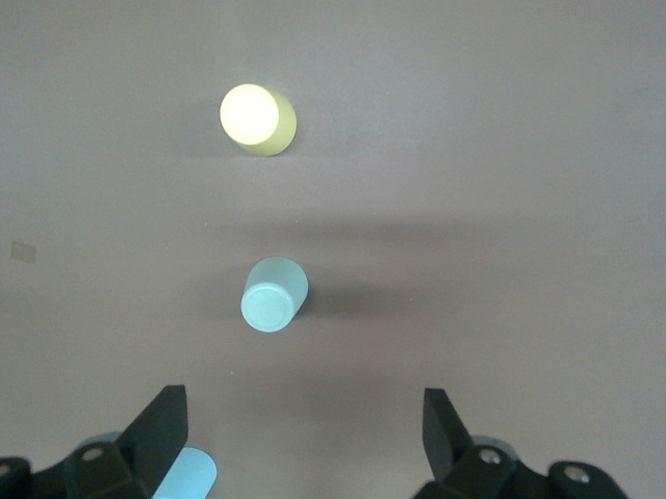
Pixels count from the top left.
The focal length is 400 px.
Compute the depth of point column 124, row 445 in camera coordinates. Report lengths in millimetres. Approximately 114 mm.
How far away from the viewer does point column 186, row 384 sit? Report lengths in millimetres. Approximately 539 mm.
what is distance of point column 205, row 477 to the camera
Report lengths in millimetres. Approximately 543 mm.
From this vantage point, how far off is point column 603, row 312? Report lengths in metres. Approximately 0.509 m.
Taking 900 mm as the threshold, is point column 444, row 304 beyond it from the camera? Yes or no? No.
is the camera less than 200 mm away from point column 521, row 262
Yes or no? No.
